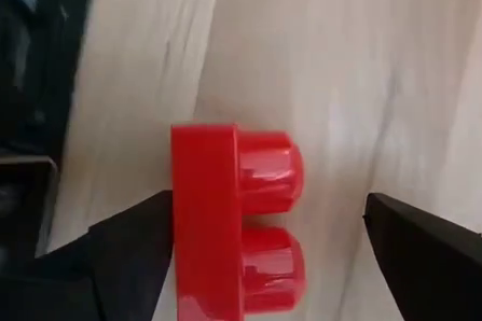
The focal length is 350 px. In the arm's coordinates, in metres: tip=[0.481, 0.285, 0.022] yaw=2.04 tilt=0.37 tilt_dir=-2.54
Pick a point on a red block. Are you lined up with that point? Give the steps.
Red block: at (236, 229)
Spot straight below the gripper: (278, 202)
Offset right in the image ≈ -0.011 m
Offset up in the image ≈ -0.002 m
Image right, in the arm's axes = (cos(yaw), sin(yaw)) = (cos(2.04), sin(2.04)) = (-0.452, 0.892)
Image up, in the arm's axes = (-sin(yaw), cos(yaw)) = (-0.892, -0.452)
Move = offset right × image right + offset up × image up = -0.011 × (-0.452, 0.892) + (-0.002) × (-0.892, -0.452) = (0.007, -0.009) m
New position = tip + move = (0.481, 0.285) + (0.007, -0.009) = (0.488, 0.276) m
Length of the move = √(0.007² + (-0.009)²) = 0.011 m
Lined up (within 0.02 m)? 0.011 < 0.02, so yes
